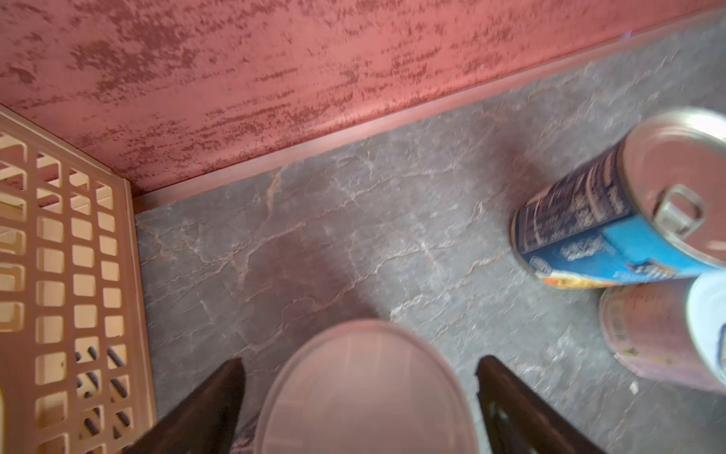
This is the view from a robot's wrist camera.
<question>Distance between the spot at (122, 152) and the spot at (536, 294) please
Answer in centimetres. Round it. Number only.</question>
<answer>38</answer>
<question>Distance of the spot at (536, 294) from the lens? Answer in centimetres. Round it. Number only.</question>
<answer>22</answer>
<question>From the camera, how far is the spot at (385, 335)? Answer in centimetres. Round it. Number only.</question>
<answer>8</answer>
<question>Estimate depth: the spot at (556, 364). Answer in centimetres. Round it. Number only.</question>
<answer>21</answer>
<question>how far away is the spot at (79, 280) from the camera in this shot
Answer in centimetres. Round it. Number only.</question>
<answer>18</answer>
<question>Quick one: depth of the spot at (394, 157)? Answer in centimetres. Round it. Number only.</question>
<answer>26</answer>
